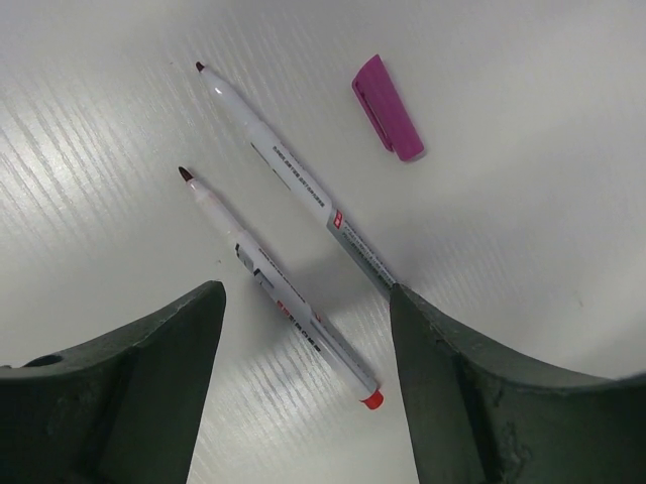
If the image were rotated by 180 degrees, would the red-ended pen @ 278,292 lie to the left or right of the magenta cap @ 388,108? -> right
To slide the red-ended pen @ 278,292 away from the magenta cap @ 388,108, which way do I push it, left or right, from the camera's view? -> left
